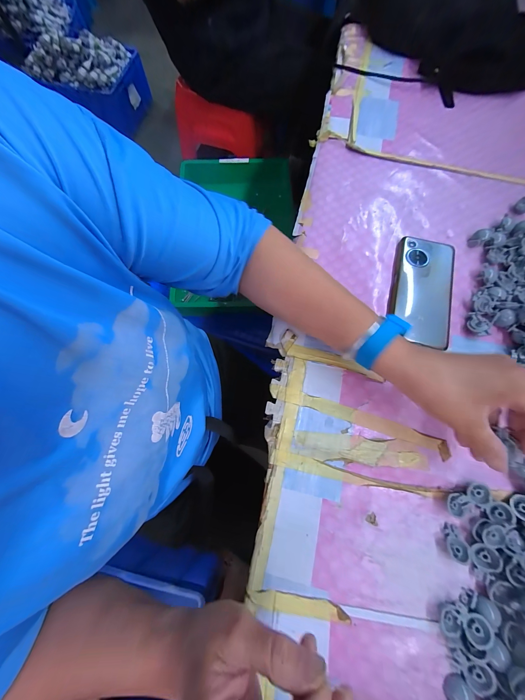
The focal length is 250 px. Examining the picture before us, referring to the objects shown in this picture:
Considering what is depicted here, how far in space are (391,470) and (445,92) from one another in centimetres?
69.4

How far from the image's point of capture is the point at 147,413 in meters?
0.251

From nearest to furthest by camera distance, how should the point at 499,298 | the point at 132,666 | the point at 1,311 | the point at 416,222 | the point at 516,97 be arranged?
the point at 1,311
the point at 132,666
the point at 499,298
the point at 416,222
the point at 516,97

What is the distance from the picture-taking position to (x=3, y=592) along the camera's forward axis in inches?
6.45

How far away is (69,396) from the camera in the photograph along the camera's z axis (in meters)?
0.186

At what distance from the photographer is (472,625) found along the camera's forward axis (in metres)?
0.242

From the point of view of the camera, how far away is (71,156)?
0.158m

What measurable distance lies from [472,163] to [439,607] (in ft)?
2.059

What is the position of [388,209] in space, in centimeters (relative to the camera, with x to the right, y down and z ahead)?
(20.0, -22.3, 39.7)

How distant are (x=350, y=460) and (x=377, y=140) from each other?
0.534 meters

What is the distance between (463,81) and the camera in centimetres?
46.4

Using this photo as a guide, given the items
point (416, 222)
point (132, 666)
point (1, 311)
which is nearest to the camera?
point (1, 311)

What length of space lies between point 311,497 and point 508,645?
214 millimetres

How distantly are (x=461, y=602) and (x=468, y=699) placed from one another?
6.9 cm

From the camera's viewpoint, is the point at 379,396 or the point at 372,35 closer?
the point at 379,396

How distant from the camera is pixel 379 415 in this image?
0.305 m

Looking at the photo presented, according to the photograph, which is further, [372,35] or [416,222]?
[372,35]

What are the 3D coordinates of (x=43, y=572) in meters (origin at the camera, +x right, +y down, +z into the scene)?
(-0.162, 0.164, 0.184)

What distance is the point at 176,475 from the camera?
1.045ft

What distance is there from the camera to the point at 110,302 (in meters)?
0.198

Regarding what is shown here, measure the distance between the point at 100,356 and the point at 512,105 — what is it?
2.594ft

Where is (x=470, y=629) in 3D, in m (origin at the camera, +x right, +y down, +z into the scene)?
(0.201, 0.270, 0.241)

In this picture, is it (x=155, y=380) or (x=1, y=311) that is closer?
(x=1, y=311)
